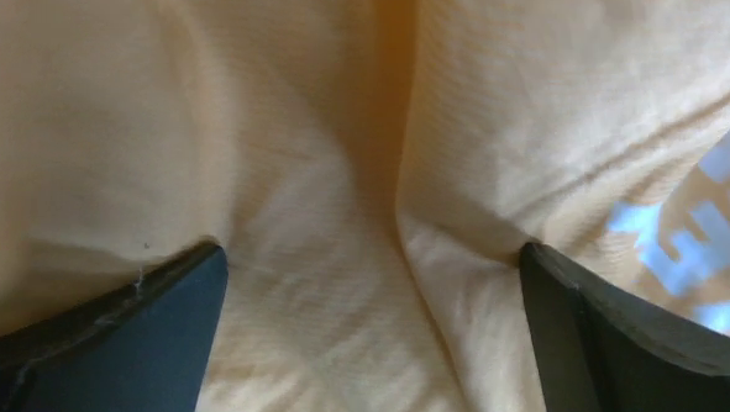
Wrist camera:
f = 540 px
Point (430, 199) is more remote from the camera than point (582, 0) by 2.5cm.
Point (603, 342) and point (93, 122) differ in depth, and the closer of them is point (603, 342).
